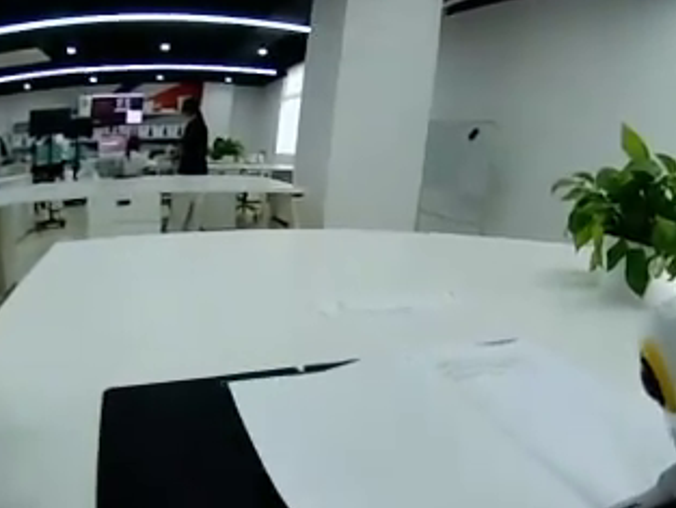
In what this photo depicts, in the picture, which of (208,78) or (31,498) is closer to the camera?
(31,498)

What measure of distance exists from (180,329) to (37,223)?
5678 mm

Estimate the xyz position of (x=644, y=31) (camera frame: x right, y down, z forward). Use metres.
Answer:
(1.916, -1.593, 2.227)

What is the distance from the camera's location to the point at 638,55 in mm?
2294

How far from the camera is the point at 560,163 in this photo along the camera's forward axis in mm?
2903

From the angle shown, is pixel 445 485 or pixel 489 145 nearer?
pixel 445 485

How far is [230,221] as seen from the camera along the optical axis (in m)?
5.174

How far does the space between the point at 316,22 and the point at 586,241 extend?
2915 millimetres

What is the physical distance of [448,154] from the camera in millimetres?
3737

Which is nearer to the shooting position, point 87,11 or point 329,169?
point 329,169

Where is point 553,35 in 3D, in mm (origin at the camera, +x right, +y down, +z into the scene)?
(1581, -1767, 2940)

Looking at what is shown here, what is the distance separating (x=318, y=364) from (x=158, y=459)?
7.75 inches

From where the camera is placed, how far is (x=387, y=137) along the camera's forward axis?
10.096 feet

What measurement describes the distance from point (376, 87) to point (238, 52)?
4688mm

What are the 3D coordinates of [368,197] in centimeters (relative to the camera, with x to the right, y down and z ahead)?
(20.3, -39.1, 312.6)

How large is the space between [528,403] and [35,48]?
22.298 ft

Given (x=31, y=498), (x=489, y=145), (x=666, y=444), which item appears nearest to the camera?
(x=31, y=498)

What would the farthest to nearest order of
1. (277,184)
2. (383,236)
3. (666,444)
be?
(277,184)
(383,236)
(666,444)

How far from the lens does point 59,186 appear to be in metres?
2.316

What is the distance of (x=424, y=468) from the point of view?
277 mm

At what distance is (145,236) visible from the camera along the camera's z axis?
100.2 cm

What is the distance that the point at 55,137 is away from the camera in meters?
4.688

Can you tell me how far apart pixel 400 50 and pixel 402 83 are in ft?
0.785
